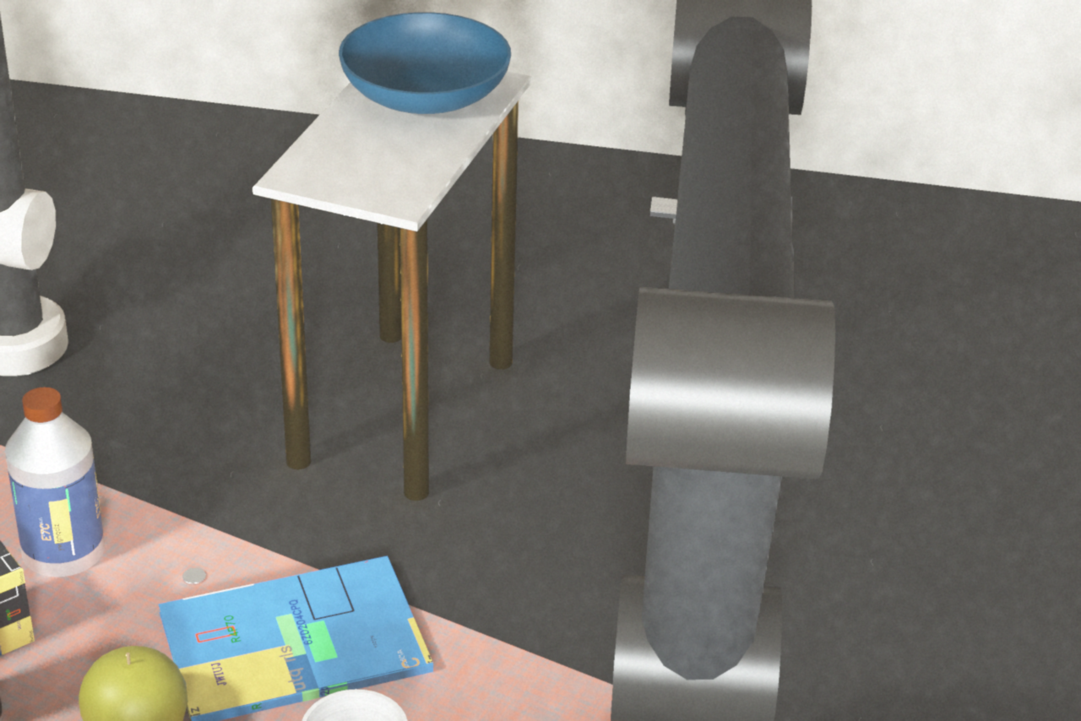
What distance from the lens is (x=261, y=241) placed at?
2.15 meters

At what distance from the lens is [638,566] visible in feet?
5.77

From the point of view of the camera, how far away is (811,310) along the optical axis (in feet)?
3.85

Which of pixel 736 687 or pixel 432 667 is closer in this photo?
pixel 736 687

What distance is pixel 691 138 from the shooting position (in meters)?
1.50

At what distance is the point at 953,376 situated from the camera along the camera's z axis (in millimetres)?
1990

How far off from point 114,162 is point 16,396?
0.42 meters

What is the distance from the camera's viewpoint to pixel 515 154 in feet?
6.05

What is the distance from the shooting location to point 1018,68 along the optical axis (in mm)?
2175

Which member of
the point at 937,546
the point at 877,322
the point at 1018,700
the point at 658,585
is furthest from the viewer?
the point at 877,322

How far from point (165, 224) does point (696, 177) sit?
2.973 ft

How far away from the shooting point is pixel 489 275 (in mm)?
2106

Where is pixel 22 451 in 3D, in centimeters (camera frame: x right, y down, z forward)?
(-41.6, 7.3, 166.4)

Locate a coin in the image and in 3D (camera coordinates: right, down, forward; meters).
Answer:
(193,576), at (-0.290, 0.180, 1.730)

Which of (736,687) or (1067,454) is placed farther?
(1067,454)

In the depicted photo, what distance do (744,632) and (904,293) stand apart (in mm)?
807

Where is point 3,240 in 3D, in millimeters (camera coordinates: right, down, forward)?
(-483, -108, 1863)

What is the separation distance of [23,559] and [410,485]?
0.33 metres

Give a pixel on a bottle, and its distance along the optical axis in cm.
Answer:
[54,489], 167.2 cm
